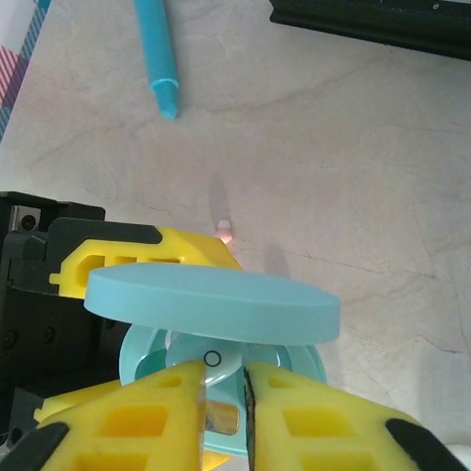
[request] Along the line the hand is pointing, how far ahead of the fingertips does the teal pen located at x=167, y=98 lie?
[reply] 372 mm.
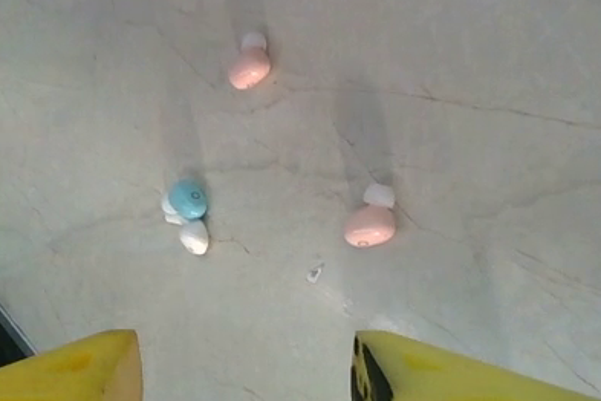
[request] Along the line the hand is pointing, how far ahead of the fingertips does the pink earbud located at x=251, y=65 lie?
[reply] 198 mm.
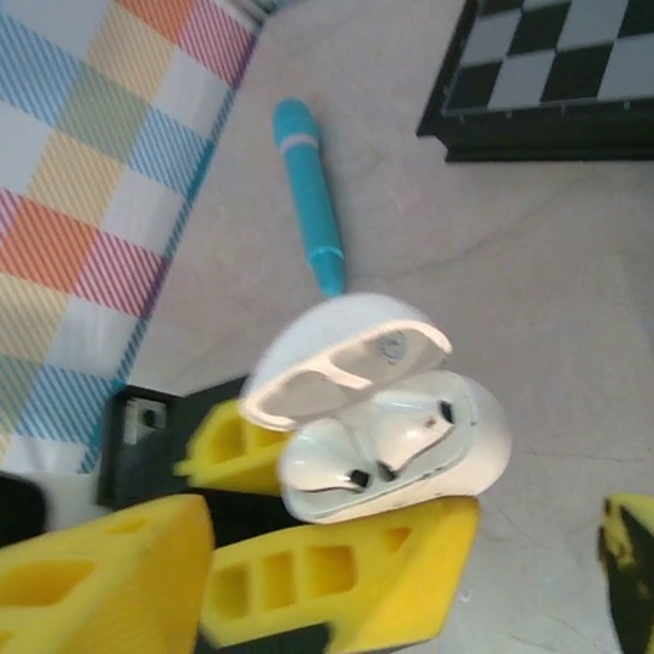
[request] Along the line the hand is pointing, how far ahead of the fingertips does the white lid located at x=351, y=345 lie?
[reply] 26 mm.
